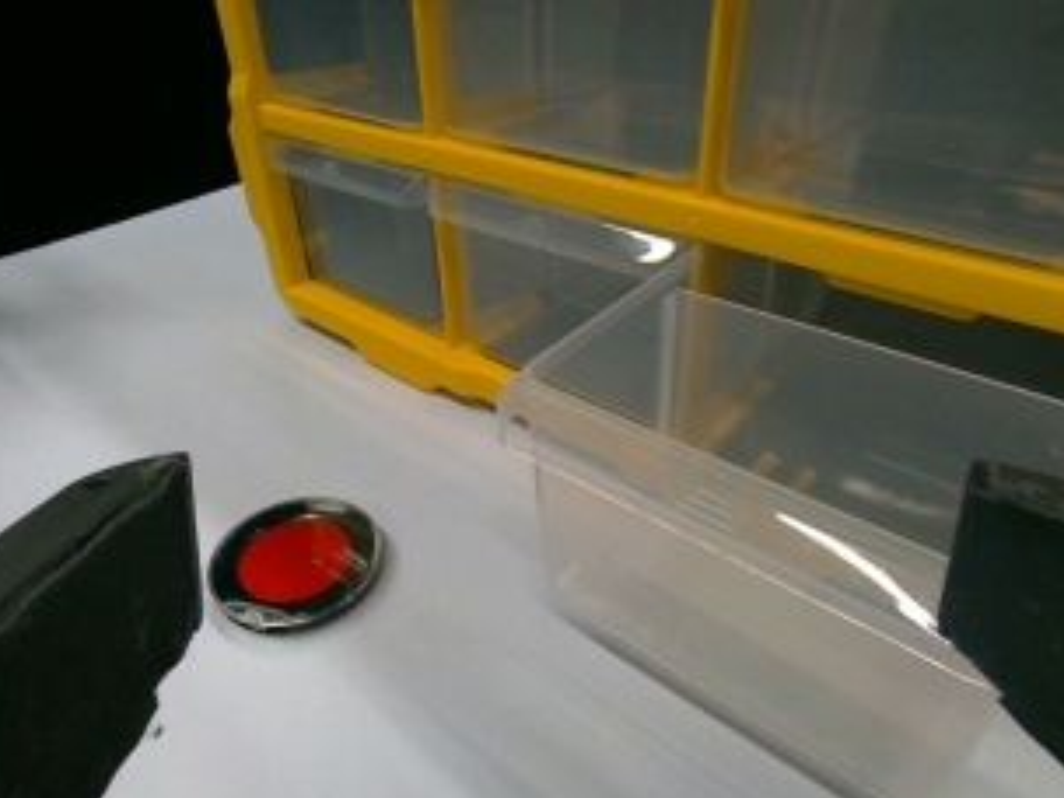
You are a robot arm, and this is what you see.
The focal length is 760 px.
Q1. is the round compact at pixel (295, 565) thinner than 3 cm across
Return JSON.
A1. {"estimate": false}

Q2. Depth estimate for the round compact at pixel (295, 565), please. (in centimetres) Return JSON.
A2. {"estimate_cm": 27.2}

